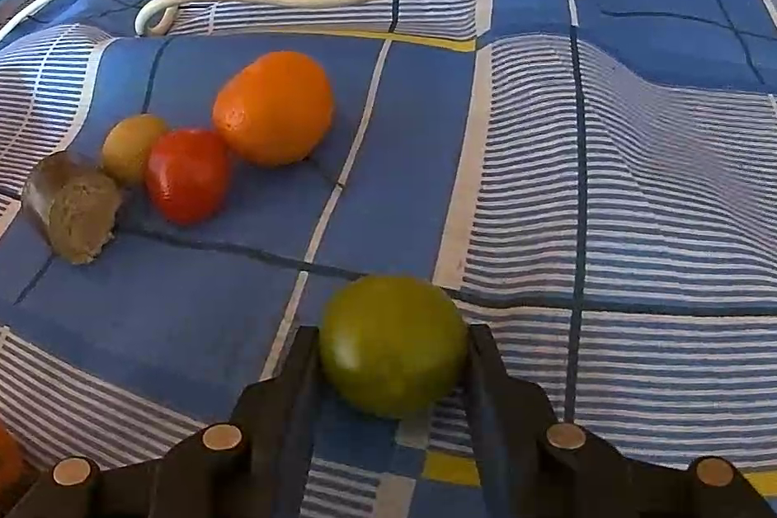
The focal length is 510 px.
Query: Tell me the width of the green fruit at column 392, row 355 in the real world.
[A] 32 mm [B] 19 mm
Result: [A] 32 mm
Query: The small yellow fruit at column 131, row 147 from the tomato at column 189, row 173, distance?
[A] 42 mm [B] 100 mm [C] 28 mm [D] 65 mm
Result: [C] 28 mm
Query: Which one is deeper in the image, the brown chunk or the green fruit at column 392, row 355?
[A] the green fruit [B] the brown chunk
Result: [B] the brown chunk
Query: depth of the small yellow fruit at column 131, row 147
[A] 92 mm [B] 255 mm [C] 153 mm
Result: [C] 153 mm
